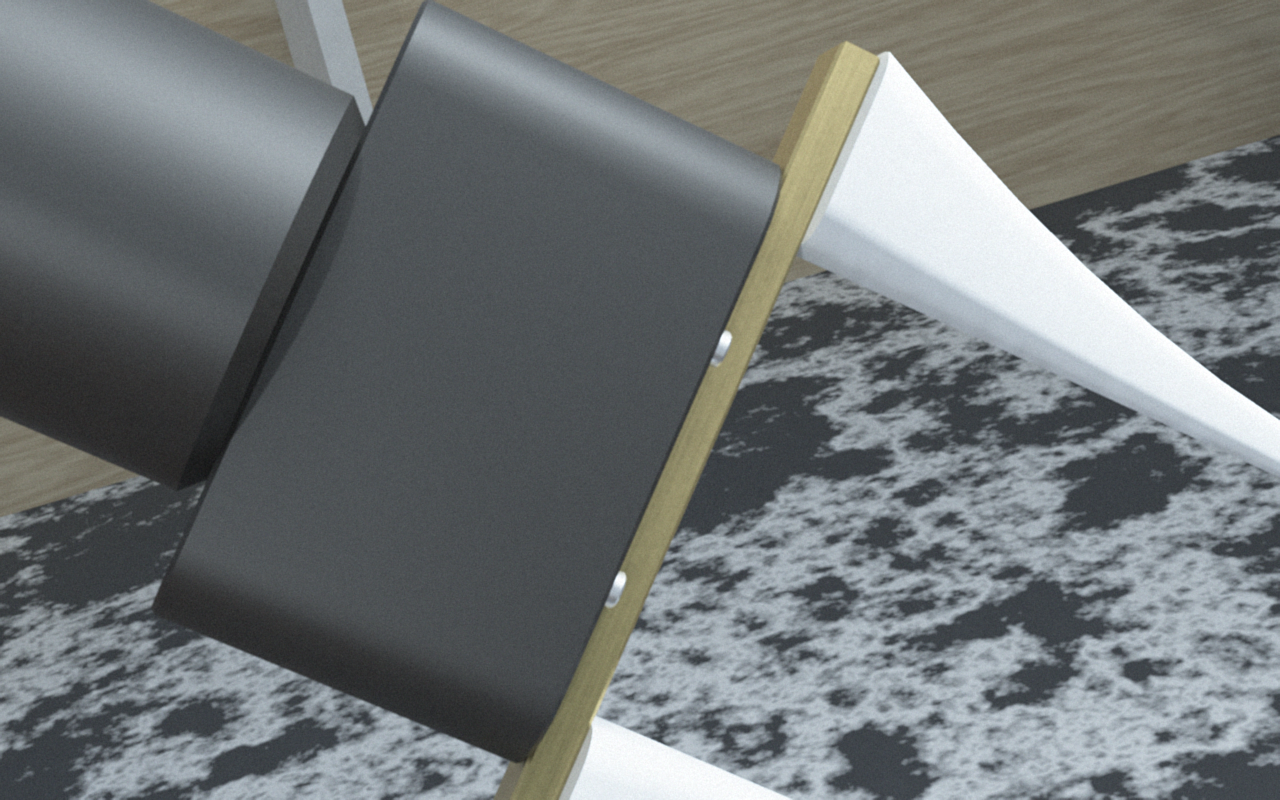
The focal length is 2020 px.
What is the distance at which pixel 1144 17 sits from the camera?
138.70 inches

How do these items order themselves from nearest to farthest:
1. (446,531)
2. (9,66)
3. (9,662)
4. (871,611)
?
(9,66), (446,531), (871,611), (9,662)

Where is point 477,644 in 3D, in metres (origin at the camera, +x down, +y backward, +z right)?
(0.031, -0.255, -0.020)

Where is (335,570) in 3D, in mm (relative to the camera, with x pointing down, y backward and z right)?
(21, -251, -38)

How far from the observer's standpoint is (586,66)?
131.08 inches

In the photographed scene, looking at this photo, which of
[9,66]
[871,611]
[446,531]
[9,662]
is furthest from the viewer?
[9,662]

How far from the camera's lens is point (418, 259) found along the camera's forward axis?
0.827 ft

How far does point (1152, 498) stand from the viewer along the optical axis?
235.1cm

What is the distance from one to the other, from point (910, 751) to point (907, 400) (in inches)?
37.59

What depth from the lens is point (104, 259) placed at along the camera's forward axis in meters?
0.231

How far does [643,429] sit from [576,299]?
0.019 meters

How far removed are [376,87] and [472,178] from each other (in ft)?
10.086

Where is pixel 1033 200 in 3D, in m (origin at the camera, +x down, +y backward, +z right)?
(-0.353, -3.571, 0.696)

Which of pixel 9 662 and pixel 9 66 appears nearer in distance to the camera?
pixel 9 66

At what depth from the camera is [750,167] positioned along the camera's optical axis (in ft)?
0.863

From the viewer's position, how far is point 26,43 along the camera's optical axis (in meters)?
0.233

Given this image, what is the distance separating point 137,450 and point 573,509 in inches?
2.14

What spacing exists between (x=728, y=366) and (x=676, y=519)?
2.1 centimetres

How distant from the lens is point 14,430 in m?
3.285

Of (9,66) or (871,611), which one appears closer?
(9,66)

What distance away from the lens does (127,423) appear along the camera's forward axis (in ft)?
0.792

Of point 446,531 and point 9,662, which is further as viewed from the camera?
point 9,662

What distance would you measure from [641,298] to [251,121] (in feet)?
0.175
